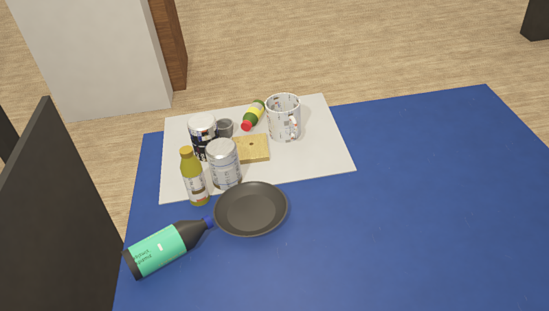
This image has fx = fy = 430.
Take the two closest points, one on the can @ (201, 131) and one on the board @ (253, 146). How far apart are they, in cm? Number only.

2.7

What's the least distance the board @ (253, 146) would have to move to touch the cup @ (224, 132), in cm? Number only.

1.5

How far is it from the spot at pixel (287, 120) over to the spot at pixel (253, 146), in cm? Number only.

11.4

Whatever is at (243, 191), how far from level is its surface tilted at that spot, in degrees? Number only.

29

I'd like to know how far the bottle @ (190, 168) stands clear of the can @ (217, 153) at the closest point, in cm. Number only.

2.3

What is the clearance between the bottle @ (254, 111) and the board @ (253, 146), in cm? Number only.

2.1

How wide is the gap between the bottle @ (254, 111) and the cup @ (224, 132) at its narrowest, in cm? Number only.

1.9

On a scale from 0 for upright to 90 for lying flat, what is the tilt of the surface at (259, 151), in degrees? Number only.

90

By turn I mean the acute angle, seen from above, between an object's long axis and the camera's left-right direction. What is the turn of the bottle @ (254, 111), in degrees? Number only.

71

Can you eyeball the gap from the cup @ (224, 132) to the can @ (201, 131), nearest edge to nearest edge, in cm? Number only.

2.3

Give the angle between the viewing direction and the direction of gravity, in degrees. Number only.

50

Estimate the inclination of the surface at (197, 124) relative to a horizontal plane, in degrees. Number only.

0

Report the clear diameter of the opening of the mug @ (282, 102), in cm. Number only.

8.8

